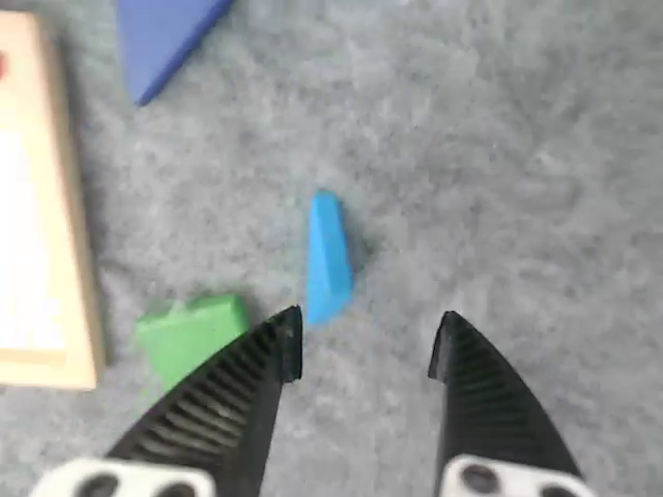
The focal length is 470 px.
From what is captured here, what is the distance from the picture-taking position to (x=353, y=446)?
19.4cm

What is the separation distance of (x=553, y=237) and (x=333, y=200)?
73 mm

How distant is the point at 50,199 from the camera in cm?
14.7

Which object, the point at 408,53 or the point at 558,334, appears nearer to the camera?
the point at 408,53

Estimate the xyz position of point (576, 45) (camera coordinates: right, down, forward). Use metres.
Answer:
(0.070, -0.056, 0.132)

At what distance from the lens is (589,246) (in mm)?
155

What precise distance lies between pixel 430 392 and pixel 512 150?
9.5 cm

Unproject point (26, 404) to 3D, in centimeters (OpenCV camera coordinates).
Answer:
(-12.2, 6.5, 19.1)

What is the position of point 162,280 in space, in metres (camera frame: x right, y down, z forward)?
(-0.058, 0.013, 0.165)

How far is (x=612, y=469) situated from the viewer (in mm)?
193

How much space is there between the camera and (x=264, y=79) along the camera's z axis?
137 mm

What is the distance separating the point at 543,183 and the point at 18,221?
0.553 feet

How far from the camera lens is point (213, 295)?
167 mm

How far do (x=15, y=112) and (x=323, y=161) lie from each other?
91 millimetres

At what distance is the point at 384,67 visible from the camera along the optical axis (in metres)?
0.135

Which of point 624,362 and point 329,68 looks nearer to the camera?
point 329,68

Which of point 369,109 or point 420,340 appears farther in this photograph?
point 420,340

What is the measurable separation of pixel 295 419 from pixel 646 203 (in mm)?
146

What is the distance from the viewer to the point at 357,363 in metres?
0.177

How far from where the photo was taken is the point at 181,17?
0.125 m
